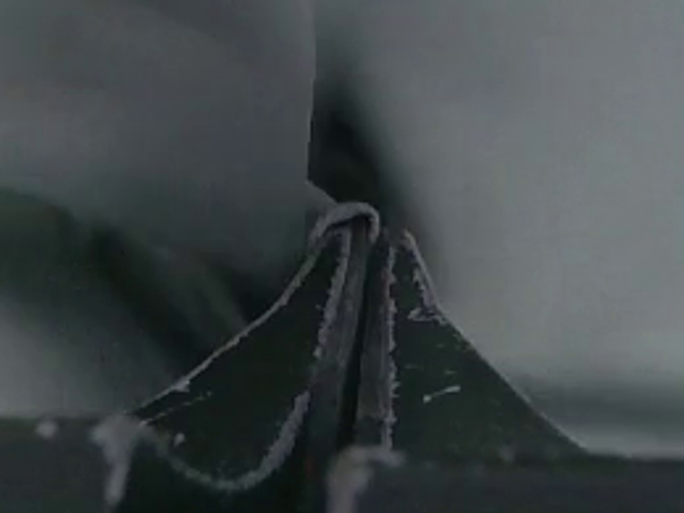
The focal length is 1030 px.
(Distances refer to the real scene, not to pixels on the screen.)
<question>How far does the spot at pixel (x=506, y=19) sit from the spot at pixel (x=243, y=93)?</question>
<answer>Around 0.056 m, point to point.</answer>
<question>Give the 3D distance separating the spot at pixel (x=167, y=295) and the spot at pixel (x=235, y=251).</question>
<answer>Best guess: 0.015 m.</answer>
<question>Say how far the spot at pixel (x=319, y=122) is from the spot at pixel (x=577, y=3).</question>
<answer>roughly 0.060 m</answer>
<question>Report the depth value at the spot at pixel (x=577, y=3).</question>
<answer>Approximately 0.208 m.</answer>
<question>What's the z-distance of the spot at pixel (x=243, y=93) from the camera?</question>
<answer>About 0.189 m.</answer>
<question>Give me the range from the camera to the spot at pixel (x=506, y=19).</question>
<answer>Looks like 0.203 m.</answer>
